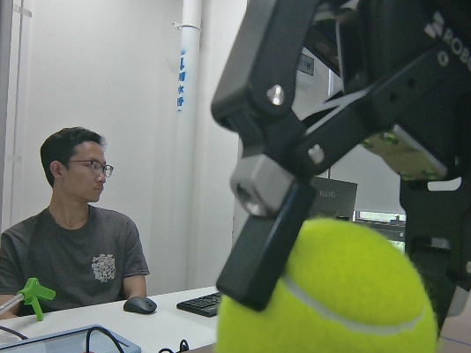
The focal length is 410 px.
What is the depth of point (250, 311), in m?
0.11
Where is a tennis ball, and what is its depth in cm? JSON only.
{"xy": [341, 343], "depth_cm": 10.5}
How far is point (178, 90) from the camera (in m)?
2.54
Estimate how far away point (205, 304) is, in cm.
131.2
